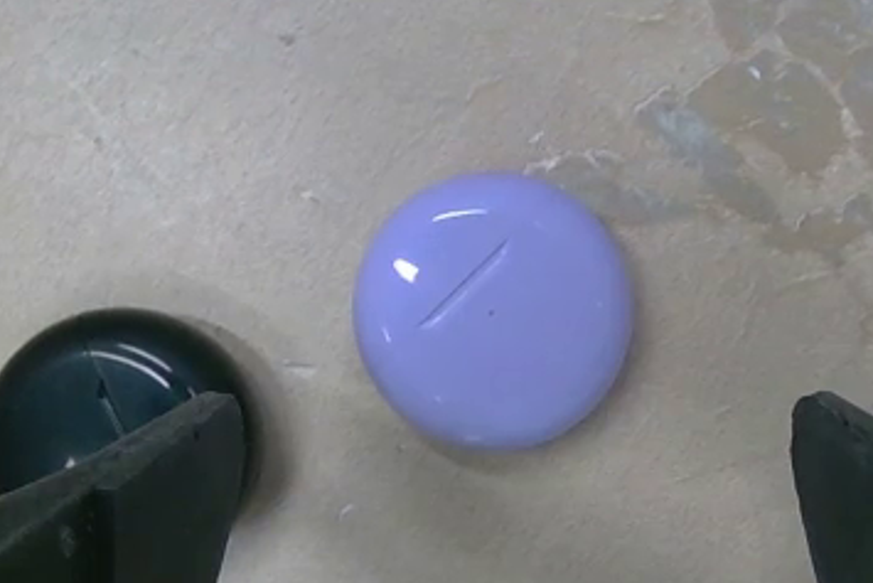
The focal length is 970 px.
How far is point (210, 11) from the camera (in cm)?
18.3
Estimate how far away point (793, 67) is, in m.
0.185
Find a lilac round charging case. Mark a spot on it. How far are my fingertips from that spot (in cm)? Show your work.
Where the fingertips would meet: pixel (515, 413), depth: about 15.0 cm
Lilac round charging case: pixel (493, 296), depth: about 16.6 cm
Forward = object depth - fingertip depth = 16.6 - 15.0 = 1.6 cm
Right of the fingertips: about -0.4 cm
Down from the fingertips: about -1.8 cm
Distance = sqrt(forward^2 + right^2 + down^2) = sqrt(1.6^2 + (-0.4)^2 + (-1.8)^2) = 2.4 cm
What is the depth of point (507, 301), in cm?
16.6
